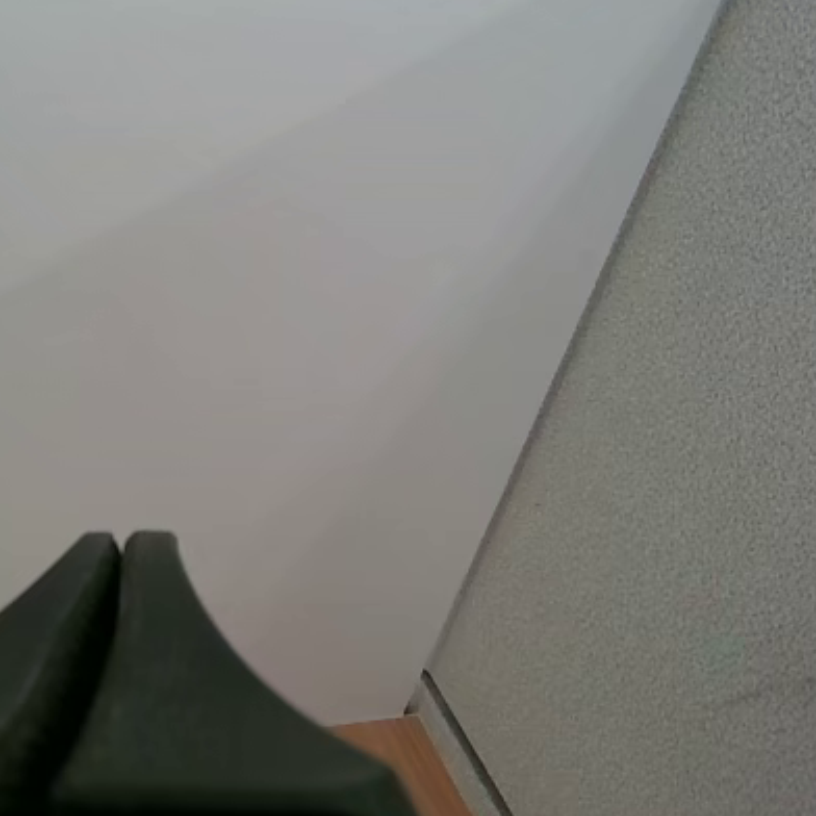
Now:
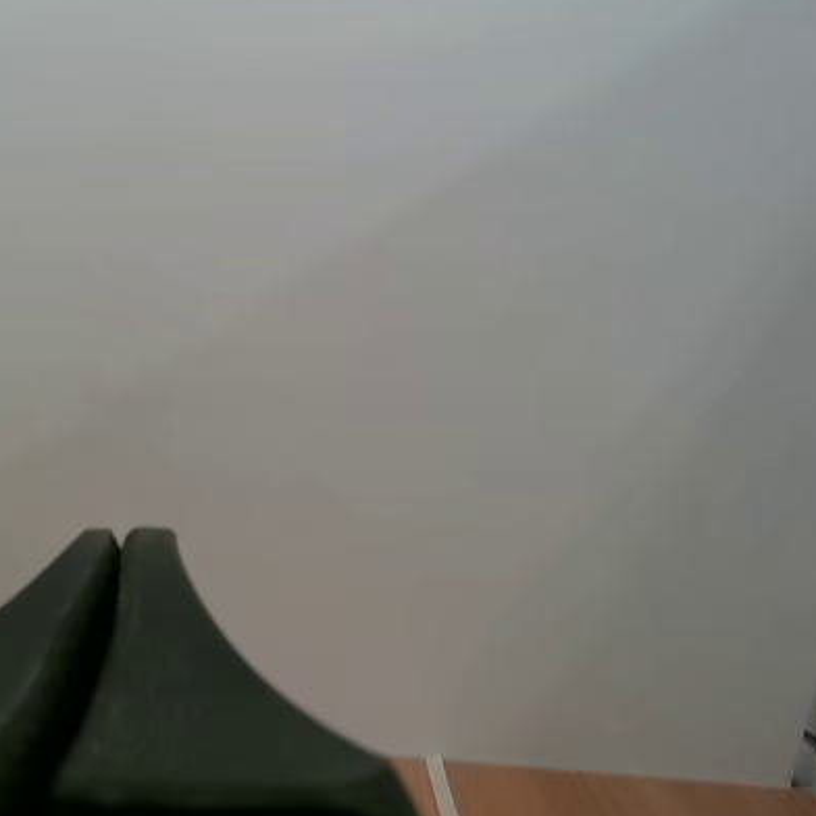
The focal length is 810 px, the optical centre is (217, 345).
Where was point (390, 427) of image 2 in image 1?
[60, 500]
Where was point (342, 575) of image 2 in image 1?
hidden
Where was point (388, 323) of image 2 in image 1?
[56, 399]
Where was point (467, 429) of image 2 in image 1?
[145, 495]
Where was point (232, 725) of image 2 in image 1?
on the gripper
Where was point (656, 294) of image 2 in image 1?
[346, 358]
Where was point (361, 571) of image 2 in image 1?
hidden
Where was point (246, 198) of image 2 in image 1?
out of view
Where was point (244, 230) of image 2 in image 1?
out of view
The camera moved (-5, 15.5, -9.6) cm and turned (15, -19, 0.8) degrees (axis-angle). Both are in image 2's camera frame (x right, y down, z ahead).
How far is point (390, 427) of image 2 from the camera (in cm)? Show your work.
Match in image 1: (60, 500)
Lens distortion: small
Without the rotation = (60, 500) rotated by (-15, 19, -0.8) degrees = (335, 737)
Shift in y = 737 - 427 = 310 px
Pixels from centre = 737 - 345 = 392 px
Depth = (focal length * move down - pixels from centre * move ahead) / shift = (810 * 15.5 - 392 * (-9.6)) / 310 = (12555 - (-3763.2)) / 310 = 16318.2 / 310 = 52.6 cm
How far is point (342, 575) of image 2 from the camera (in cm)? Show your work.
Match in image 1: hidden, so can't triangulate
Depth: about 55.6 cm
